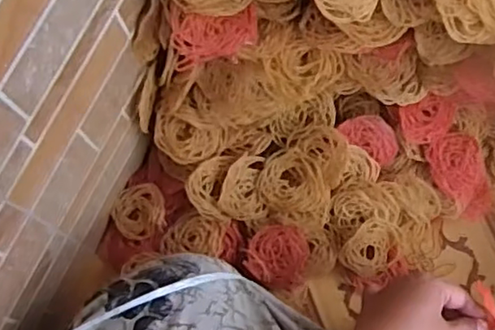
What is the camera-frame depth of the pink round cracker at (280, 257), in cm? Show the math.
Opposite edges: (243, 257), (309, 257)
Actual span parallel to the image plane ≈ 6.2 cm
Span in the image = 309 - 243 = 66 px
Focal length ≈ 610 px
Depth = focal length × actual span / span in the image = 610 × 6.2 / 66 = 57.3 cm
